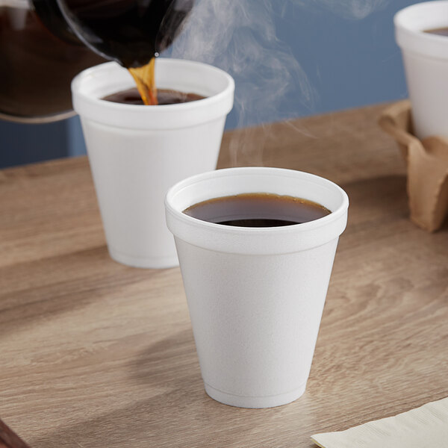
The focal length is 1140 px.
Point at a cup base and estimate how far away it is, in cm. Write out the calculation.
Location: (254, 399)
Edges: (207, 393), (301, 396)
Apparent span = sqrt((301 - 207)^2 + (396 - 393)^2) = 94 px
True span ≈ 4.4 cm
Distance from the camera = focal length * true span / apparent span = 1140 * 4.4 / 94 = 53.4 cm
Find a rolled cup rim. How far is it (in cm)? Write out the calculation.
Location: (151, 111)
Edges: (72, 101), (232, 101)
Apparent span = 232 - 72 = 160 px
True span ≈ 9.1 cm
Distance from the camera = focal length * true span / apparent span = 1140 * 9.1 / 160 = 64.8 cm
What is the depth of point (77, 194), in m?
0.772
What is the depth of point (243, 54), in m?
0.707
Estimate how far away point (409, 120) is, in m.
0.782
